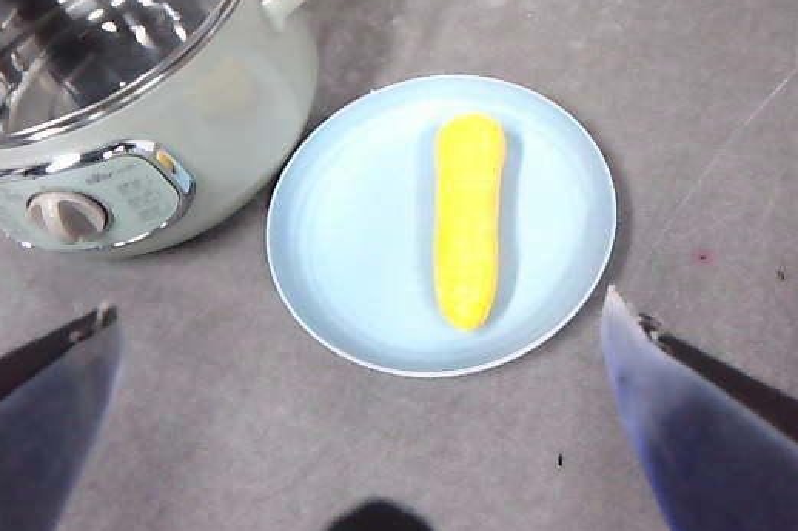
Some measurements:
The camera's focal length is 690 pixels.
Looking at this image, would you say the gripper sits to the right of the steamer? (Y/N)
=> Y
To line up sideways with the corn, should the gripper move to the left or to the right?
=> right
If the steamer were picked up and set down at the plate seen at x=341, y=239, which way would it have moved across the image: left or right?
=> right
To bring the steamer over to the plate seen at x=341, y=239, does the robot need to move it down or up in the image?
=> down
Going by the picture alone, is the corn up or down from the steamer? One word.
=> down
